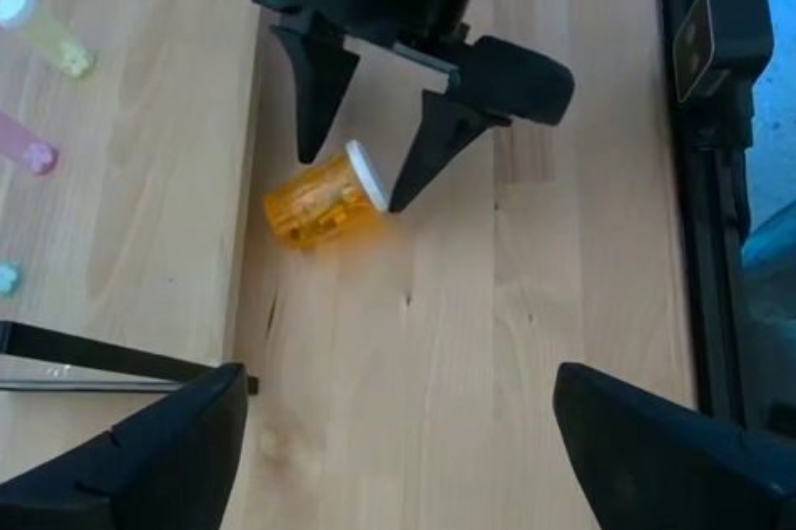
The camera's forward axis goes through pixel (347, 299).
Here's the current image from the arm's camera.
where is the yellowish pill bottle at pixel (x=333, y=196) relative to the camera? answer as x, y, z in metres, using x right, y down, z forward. [-0.008, -0.060, 0.314]
